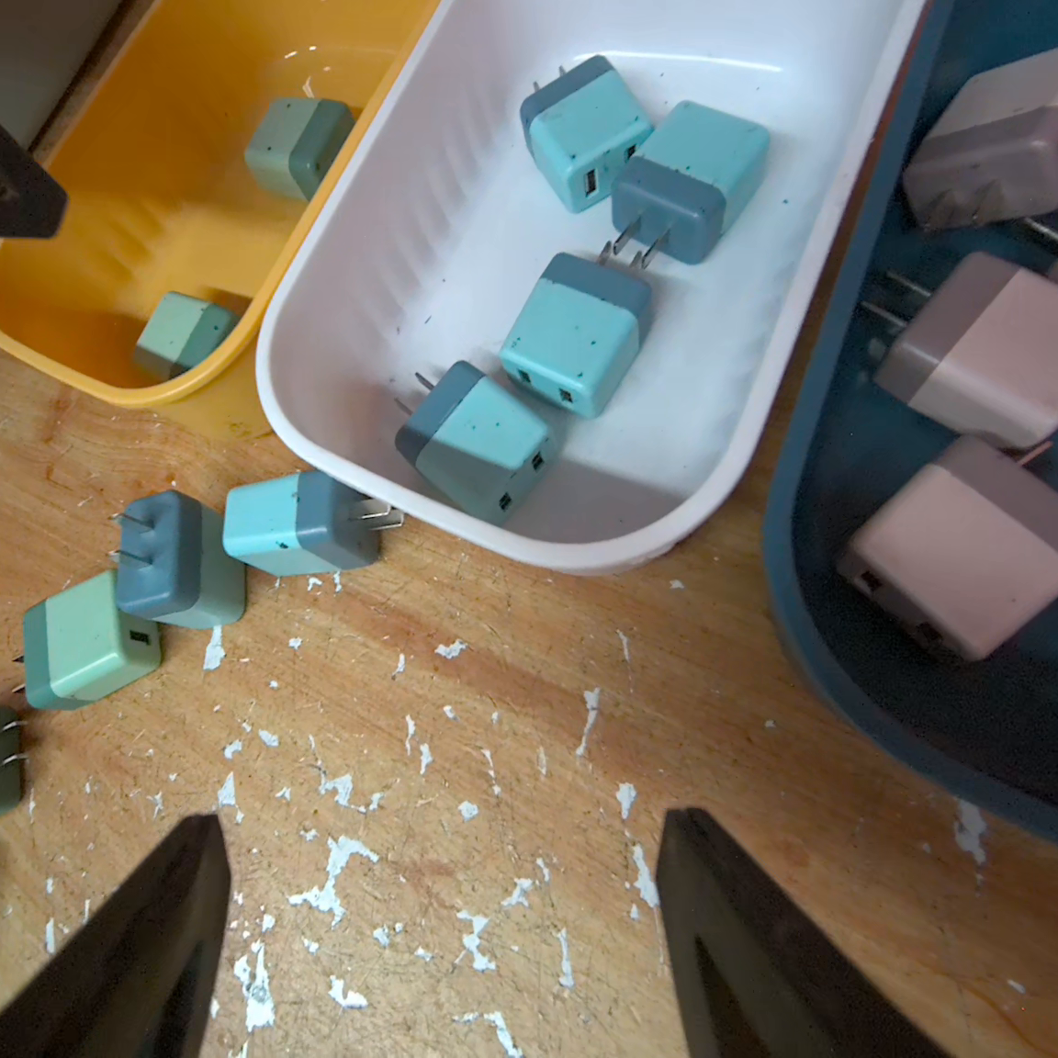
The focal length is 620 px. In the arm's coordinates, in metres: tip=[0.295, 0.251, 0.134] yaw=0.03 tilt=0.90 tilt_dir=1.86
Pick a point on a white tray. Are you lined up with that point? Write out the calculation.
White tray: at (775, 38)
Where the gripper would land, going straight down: (553, 808)
Gap right in the picture ≈ 0.110 m
Gap up in the picture ≈ 0.271 m
Picture right, in the arm's axes = (cos(yaw), sin(yaw)) = (cos(0.03), sin(0.03)) = (1.000, 0.030)
Picture up, in the arm's axes = (-sin(yaw), cos(yaw)) = (-0.030, 1.000)
Move = gap right × picture right + gap up × picture up = 0.110 × (1.000, 0.030) + 0.271 × (-0.030, 1.000) = (0.102, 0.274) m
Goal = tip + move = (0.295, 0.251) + (0.102, 0.274) = (0.397, 0.525) m
Distance to move = √(0.102² + 0.274²) = 0.292 m
Lined up (within 0.02 m)? 0.292 ≥ 0.02, so no
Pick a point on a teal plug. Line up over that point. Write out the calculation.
Teal plug: at (585, 126)
Where the gripper would land, going straight down: (553, 808)
Gap right in the picture ≈ 0.031 m
Gap up in the picture ≈ 0.235 m
Picture right, in the arm's axes = (cos(yaw), sin(yaw)) = (cos(0.03), sin(0.03)) = (1.000, 0.030)
Picture up, in the arm's axes = (-sin(yaw), cos(yaw)) = (-0.030, 1.000)
Move = gap right × picture right + gap up × picture up = 0.031 × (1.000, 0.030) + 0.235 × (-0.030, 1.000) = (0.024, 0.236) m
Goal = tip + move = (0.295, 0.251) + (0.024, 0.236) = (0.319, 0.487) m
Distance to move = √(0.024² + 0.236²) = 0.237 m
Lined up already (within 0.02 m)? 0.237 ≥ 0.02, so no
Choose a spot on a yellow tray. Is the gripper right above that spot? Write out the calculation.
Yellow tray: at (254, 30)
Where the gripper would land, going straight down: (553, 808)
Gap right in the picture ≈ -0.143 m
Gap up in the picture ≈ 0.371 m
Picture right, in the arm's axes = (cos(yaw), sin(yaw)) = (cos(0.03), sin(0.03)) = (1.000, 0.030)
Picture up, in the arm's axes = (-sin(yaw), cos(yaw)) = (-0.030, 1.000)
Move = gap right × picture right + gap up × picture up = -0.143 × (1.000, 0.030) + 0.371 × (-0.030, 1.000) = (-0.154, 0.367) m
Goal = tip + move = (0.295, 0.251) + (-0.154, 0.367) = (0.141, 0.618) m
Distance to move = √((-0.154)² + 0.367²) = 0.398 m
Lined up (within 0.02 m)? 0.398 ≥ 0.02, so no
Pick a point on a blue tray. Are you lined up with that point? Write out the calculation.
Blue tray: at (1020, 730)
Where the gripper would land, going straight down: (553, 808)
Gap right in the picture ≈ 0.130 m
Gap up in the picture ≈ 0.021 m
Picture right, in the arm's axes = (cos(yaw), sin(yaw)) = (cos(0.03), sin(0.03)) = (1.000, 0.030)
Picture up, in the arm's axes = (-sin(yaw), cos(yaw)) = (-0.030, 1.000)
Move = gap right × picture right + gap up × picture up = 0.130 × (1.000, 0.030) + 0.021 × (-0.030, 1.000) = (0.129, 0.025) m
Goal = tip + move = (0.295, 0.251) + (0.129, 0.025) = (0.424, 0.276) m
Distance to move = √(0.129² + 0.025²) = 0.131 m
Lined up (within 0.02 m)? 0.131 ≥ 0.02, so no
